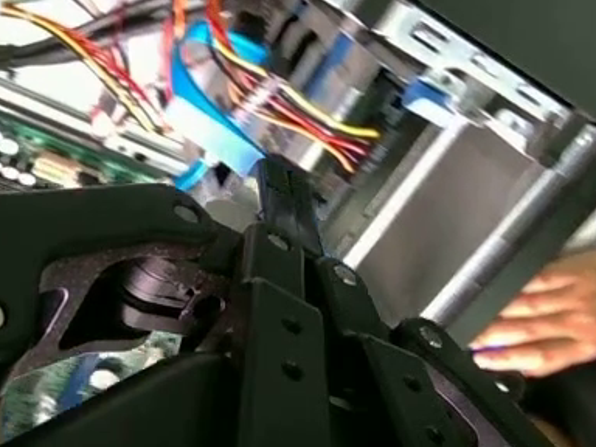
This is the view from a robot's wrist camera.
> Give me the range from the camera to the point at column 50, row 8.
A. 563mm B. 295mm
B
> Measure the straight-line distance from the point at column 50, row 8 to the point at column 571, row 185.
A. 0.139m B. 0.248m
B
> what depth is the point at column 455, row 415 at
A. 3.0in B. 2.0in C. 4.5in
C
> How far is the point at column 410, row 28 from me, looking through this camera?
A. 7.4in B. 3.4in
A
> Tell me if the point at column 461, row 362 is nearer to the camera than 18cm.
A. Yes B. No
A
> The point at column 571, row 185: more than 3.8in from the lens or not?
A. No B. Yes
B
